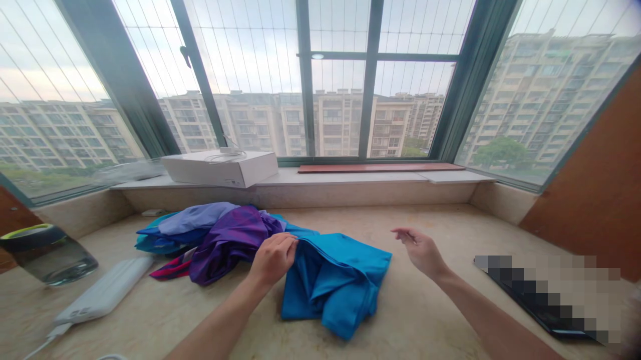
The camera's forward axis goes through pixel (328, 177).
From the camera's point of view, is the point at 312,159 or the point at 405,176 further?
the point at 312,159

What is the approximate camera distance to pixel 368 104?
75.6 cm

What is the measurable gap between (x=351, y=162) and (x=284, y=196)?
1.409 feet

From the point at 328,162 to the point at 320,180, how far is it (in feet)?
0.790

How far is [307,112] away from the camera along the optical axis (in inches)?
30.20

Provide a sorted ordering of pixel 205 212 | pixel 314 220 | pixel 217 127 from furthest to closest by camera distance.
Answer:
1. pixel 217 127
2. pixel 314 220
3. pixel 205 212

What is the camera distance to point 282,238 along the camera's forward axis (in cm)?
37.1

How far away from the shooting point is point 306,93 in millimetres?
733

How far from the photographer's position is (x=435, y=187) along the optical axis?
2.329 feet

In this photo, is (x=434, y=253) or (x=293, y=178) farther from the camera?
(x=293, y=178)

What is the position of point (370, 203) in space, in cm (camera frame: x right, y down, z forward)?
(19.3, 16.2, 73.2)

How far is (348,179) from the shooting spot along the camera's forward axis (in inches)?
26.96

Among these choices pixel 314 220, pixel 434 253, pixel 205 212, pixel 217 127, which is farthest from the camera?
pixel 217 127

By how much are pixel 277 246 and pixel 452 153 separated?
103.9cm

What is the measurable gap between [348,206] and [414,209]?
29.0 cm

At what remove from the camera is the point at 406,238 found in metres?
0.365

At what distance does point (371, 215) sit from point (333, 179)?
255 mm

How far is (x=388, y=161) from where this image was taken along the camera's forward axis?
892 millimetres

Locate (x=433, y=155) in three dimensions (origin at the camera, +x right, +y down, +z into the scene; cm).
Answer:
(64.5, -17.8, 97.7)

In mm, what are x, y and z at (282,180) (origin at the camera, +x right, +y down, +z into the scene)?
(-194, 18, 663)

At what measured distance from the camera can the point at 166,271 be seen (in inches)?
15.24

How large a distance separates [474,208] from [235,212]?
0.974 metres

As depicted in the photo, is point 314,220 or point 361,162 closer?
point 314,220
